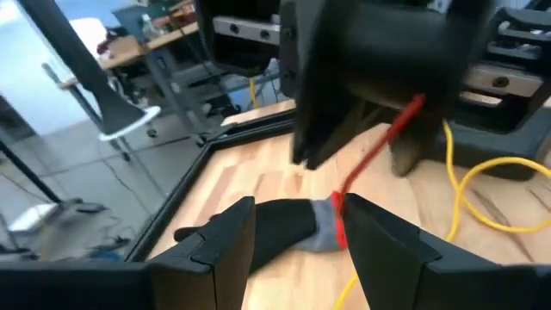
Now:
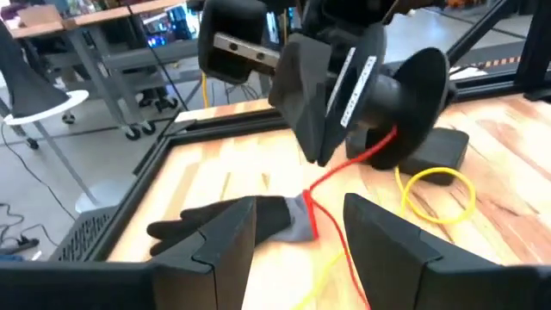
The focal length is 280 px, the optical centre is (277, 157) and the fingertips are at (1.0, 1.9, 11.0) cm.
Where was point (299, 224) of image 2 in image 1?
[324, 231]
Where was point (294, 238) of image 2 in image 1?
[319, 247]
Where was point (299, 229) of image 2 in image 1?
[324, 237]
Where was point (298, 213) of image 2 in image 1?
[324, 219]
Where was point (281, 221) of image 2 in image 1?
[305, 227]
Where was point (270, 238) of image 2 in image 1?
[294, 246]
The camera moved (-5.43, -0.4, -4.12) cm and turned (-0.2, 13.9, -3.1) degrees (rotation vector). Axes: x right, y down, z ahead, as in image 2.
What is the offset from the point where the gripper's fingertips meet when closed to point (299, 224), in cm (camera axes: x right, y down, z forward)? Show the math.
Same point in image 1: (324, 231)
Lens distortion: small
With the camera's turn undone = (324, 231) rotated by (0.2, -13.9, 3.1) degrees = (252, 230)
Shift in x = 252 - 299 = -47 px
Pixels from centre = 252 - 277 = -25 px
Depth = (focal length * move right - pixels from centre * move ahead) / shift = (280 * (-5.43) - (-25) * (-4.12)) / (-47) = (-1520.4 - 103) / (-47) = -1623.4 / (-47) = 34.5 cm
Right of the camera = (x - centre x) * depth / focal length = (299 - 277) * 34.5 / 280 = 2.7 cm
Down from the camera = (y - centre y) * depth / focal length = (224 - 157) * 34.5 / 280 = 8.3 cm
Offset = (right, down, depth) - fingertips = (2.7, 8.3, 34.5) - (1.0, 1.9, 11.0) = (1.7, 6.4, 23.5) cm
Between the fingers? no
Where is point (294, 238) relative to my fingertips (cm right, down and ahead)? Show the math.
Same point in image 1: (319, 247)
Lens distortion: small
With the camera's turn undone = (319, 247) rotated by (0.2, -13.9, 3.1) degrees = (246, 246)
Shift in x = 246 - 294 = -48 px
Pixels from centre = 246 - 277 = -31 px
Depth = (focal length * move right - pixels from centre * move ahead) / shift = (280 * (-5.43) - (-31) * (-4.12)) / (-48) = (-1520.4 - 127.72) / (-48) = -1648.12 / (-48) = 34.3 cm
Right of the camera = (x - centre x) * depth / focal length = (294 - 277) * 34.3 / 280 = 2.1 cm
Down from the camera = (y - centre y) * depth / focal length = (238 - 157) * 34.3 / 280 = 9.9 cm
Offset = (right, down, depth) - fingertips = (2.1, 9.9, 34.3) - (1.0, 1.9, 11.0) = (1.1, 8.0, 23.3) cm
Between the fingers? no
